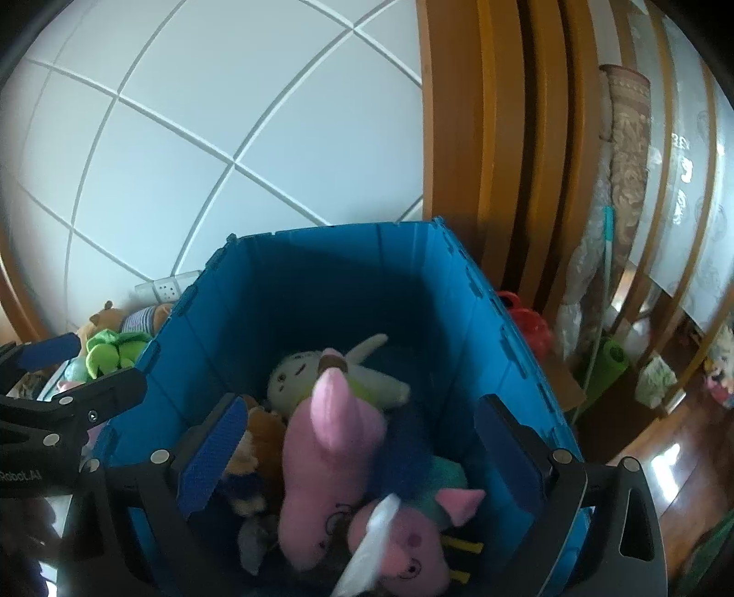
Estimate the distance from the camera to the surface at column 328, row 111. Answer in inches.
19.8
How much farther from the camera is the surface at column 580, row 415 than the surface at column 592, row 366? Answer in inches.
6.3
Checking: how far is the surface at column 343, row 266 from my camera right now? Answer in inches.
21.2
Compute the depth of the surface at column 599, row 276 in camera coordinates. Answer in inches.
26.9
